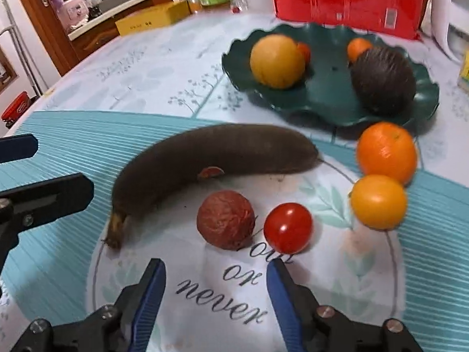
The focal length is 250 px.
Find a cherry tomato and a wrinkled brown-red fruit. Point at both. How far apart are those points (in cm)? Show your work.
Cherry tomato: pixel (287, 228), depth ~ 12.0 cm
Wrinkled brown-red fruit: pixel (225, 220), depth ~ 12.4 cm
Gap in the image plane ~ 3.2 cm
Depth gap = 12.4 - 12.0 = 0.4 cm
Distance = sqrt(gap in the image plane**2 + depth gap**2) = sqrt(3.2**2 + 0.4**2) = 3.2 cm
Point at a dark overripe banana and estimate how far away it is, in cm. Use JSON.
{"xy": [210, 160], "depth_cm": 15.5}
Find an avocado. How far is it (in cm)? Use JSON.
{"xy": [383, 80], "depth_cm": 14.0}
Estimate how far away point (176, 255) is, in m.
0.15
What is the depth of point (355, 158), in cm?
16.0
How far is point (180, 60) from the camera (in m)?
0.32
